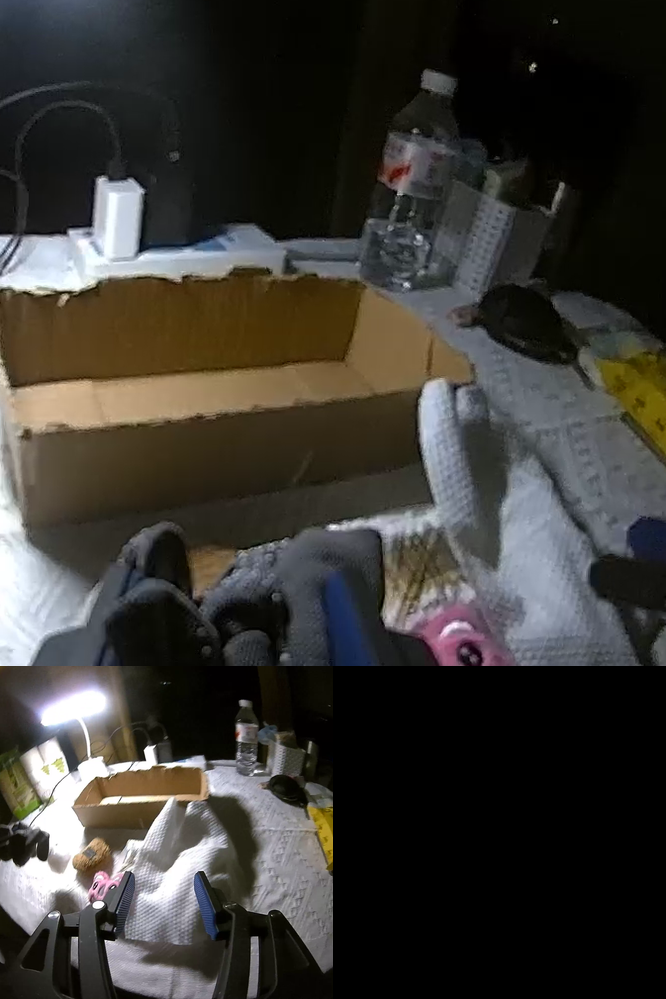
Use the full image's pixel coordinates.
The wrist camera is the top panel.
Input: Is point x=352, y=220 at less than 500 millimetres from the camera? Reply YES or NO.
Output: NO
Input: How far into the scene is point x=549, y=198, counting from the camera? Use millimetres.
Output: It's about 709 millimetres away.
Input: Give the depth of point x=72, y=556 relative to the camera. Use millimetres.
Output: The camera is 243 millimetres from point x=72, y=556.
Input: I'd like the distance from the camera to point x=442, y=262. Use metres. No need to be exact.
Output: The depth is 0.70 metres.
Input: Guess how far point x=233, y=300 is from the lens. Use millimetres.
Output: About 388 millimetres.
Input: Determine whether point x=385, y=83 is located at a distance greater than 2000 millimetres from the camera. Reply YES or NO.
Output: NO
